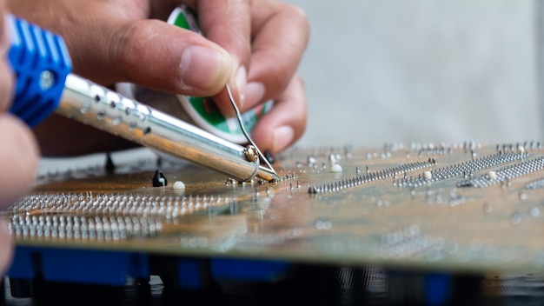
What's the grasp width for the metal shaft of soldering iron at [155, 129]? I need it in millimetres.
11 millimetres
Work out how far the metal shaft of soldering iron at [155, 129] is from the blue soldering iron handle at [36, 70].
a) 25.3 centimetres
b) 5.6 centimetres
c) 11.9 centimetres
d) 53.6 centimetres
b) 5.6 centimetres
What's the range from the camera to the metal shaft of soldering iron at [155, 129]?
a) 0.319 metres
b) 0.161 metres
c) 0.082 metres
a) 0.319 metres
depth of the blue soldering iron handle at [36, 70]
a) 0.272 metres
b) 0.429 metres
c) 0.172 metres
a) 0.272 metres
